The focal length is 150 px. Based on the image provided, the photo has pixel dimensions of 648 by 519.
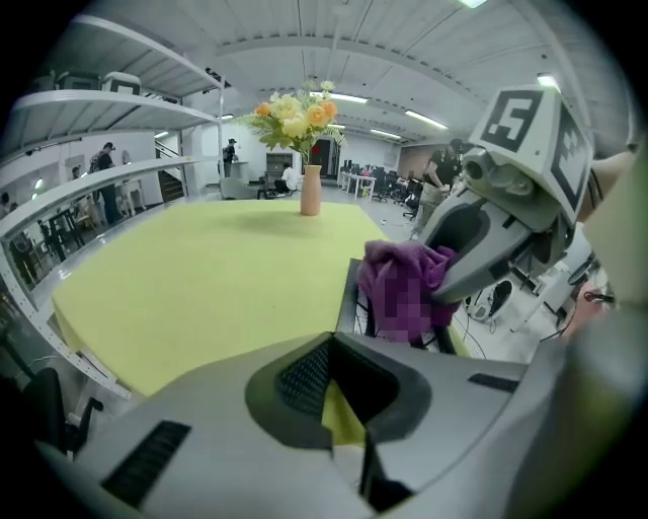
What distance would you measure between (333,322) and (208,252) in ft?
0.782

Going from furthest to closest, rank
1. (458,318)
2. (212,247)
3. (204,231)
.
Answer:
(458,318), (204,231), (212,247)

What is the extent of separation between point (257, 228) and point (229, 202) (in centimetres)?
34.2

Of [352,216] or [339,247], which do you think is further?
[352,216]

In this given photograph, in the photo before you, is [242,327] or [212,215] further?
[212,215]

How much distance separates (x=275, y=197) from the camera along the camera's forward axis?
4.034m

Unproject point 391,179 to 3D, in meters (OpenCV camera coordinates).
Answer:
(2.367, -2.898, 4.996)

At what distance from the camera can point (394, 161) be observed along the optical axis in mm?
5059

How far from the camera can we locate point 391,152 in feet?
15.971

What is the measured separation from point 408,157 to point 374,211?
3.445 metres

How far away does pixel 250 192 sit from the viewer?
1.608 m

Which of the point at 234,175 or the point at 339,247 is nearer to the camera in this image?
the point at 339,247

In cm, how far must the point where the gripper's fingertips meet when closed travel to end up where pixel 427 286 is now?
8.1

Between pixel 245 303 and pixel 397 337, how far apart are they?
0.153m

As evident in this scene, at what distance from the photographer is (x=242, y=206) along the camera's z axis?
0.470 metres

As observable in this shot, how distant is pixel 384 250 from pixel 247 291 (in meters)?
0.157

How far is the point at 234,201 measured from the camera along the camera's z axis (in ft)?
1.751

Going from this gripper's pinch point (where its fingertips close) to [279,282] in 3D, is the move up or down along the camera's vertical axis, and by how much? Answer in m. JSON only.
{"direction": "up", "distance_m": 0.024}

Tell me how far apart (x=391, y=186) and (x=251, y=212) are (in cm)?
597.1

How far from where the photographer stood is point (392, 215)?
355.8cm

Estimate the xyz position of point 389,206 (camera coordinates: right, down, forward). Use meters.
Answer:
(1.941, -1.636, 4.409)

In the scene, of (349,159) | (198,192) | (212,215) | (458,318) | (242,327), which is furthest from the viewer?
(349,159)

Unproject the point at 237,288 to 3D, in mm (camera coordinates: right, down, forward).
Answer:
(-108, 36, 169)

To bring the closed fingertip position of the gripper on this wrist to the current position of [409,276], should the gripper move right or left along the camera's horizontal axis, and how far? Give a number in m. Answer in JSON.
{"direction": "right", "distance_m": 0.062}

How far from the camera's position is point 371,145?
4749 millimetres

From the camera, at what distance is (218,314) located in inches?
5.30

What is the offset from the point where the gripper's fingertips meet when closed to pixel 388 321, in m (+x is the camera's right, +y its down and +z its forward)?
(0.044, 0.000, 0.009)
